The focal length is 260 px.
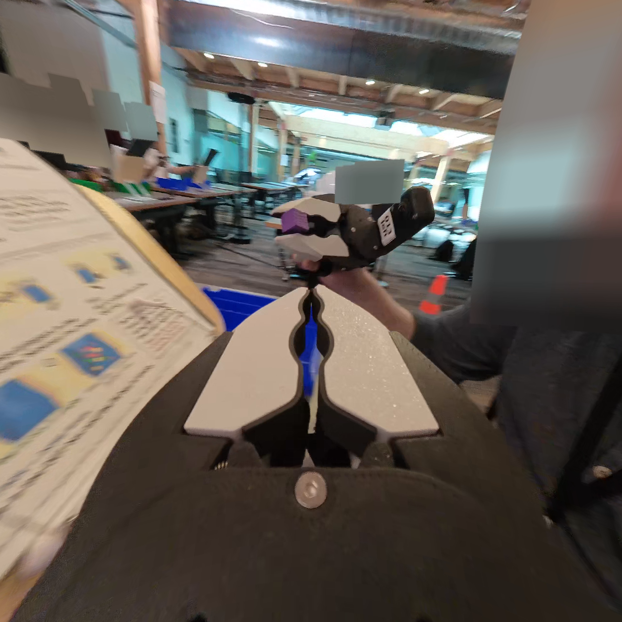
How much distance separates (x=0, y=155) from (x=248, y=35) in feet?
15.51

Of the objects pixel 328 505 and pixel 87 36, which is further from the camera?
pixel 87 36

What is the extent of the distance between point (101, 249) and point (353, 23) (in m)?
4.08

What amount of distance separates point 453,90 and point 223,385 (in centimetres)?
489.0

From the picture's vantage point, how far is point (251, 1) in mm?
2801

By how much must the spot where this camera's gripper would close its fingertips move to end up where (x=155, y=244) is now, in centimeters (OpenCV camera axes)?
(-20.2, -7.6, 19.5)

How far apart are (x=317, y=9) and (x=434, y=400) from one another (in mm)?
4238

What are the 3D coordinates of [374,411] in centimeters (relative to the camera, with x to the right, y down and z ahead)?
(1.6, 2.6, 6.7)

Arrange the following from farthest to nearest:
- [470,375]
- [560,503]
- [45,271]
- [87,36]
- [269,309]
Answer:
[87,36] → [470,375] → [560,503] → [45,271] → [269,309]

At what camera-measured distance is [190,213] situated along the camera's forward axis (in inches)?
181.33

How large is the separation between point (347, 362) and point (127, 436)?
0.197 ft

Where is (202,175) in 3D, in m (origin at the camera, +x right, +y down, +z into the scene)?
(-1.384, -1.736, 3.333)

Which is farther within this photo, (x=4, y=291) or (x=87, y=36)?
(x=87, y=36)

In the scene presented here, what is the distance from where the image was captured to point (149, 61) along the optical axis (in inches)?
132.26

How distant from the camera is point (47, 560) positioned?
0.13 m

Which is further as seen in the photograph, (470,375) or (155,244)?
(470,375)

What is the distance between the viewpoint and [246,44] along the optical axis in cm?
345.7

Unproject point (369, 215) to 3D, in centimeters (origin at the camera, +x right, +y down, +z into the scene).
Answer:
(7.8, -12.8, 35.0)

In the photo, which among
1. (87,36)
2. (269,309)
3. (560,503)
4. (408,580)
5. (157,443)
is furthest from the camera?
(87,36)

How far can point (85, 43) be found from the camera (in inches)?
181.23

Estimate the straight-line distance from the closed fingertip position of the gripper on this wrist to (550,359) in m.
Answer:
0.34

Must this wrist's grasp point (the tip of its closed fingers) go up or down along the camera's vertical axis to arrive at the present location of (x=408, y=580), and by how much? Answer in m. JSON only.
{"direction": "down", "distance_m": 0.051}

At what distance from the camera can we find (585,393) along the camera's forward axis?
0.28 m

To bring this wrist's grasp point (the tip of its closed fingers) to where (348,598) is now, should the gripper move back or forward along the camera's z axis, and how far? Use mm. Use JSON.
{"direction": "back", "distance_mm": 105}

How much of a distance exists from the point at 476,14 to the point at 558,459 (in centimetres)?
427.5

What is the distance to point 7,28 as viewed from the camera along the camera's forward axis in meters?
4.54

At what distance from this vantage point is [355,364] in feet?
0.27
